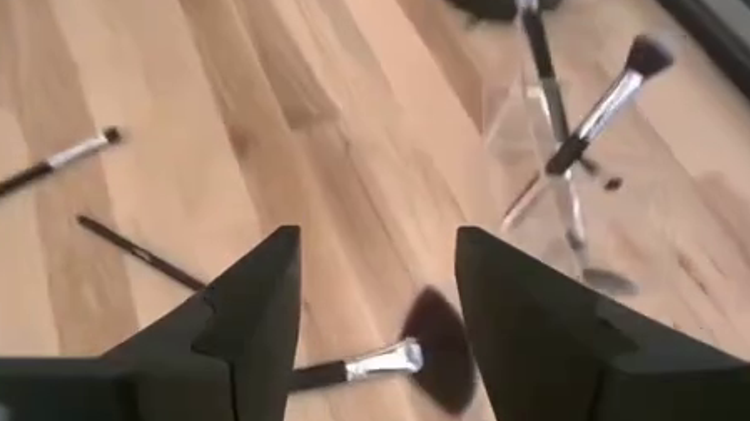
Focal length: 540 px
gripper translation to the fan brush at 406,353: Right by 3.5 centimeters, down by 16.6 centimeters and forward by 15.8 centimeters
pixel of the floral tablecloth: No floral tablecloth in this image
